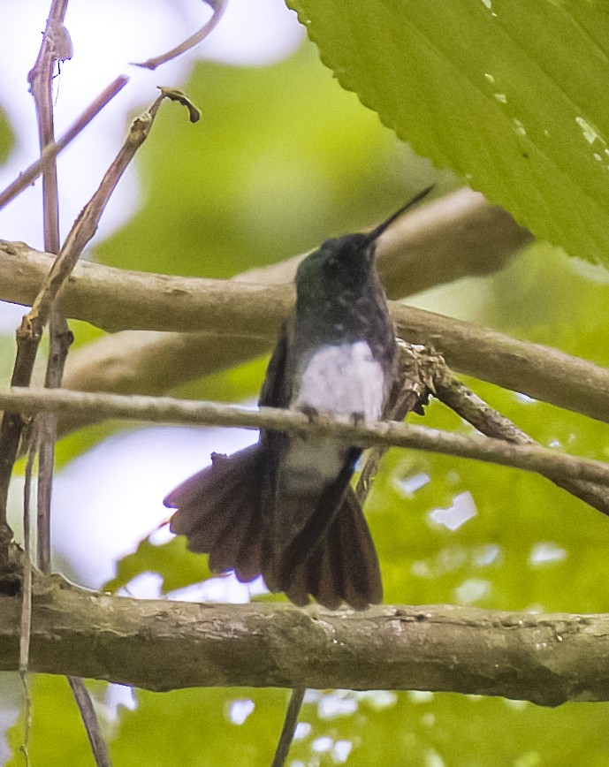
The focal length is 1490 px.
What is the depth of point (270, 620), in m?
0.28
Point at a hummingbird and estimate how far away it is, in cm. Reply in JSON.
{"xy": [306, 474], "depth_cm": 31.3}
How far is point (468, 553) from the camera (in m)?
0.39
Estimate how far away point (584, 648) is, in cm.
28.6
